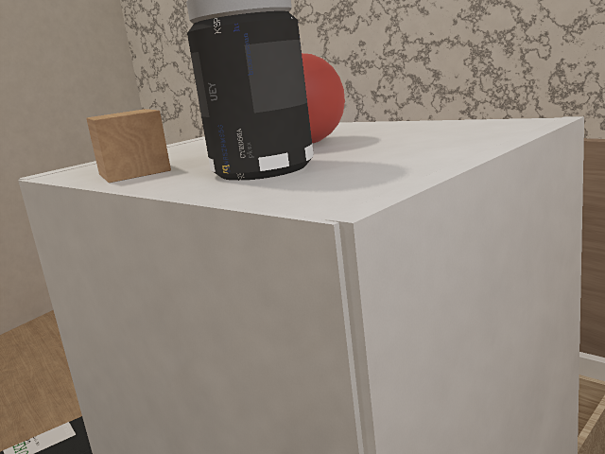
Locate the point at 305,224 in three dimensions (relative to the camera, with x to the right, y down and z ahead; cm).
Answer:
(0.1, -0.1, 25.1)

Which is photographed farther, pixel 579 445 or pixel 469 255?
pixel 579 445

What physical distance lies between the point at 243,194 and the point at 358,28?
3234 mm

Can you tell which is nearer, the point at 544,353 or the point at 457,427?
the point at 457,427

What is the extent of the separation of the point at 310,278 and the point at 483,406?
0.170 metres

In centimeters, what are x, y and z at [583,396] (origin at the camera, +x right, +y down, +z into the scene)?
(37.1, 22.4, 74.1)

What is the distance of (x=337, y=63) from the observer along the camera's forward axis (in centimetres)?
346.0

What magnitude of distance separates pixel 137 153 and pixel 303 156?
134 millimetres

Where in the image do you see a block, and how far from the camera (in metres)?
(129, 145), 0.409 metres

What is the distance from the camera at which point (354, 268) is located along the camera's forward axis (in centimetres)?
24.3

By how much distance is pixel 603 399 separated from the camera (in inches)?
27.13

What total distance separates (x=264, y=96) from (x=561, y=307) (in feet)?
0.944

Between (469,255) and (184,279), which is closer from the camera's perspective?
(469,255)

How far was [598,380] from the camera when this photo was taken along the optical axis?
72.6 cm

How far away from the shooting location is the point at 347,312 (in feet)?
0.830

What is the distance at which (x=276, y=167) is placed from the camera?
1.141 feet

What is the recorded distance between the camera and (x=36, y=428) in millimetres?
2590

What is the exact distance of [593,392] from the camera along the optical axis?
2.394 ft
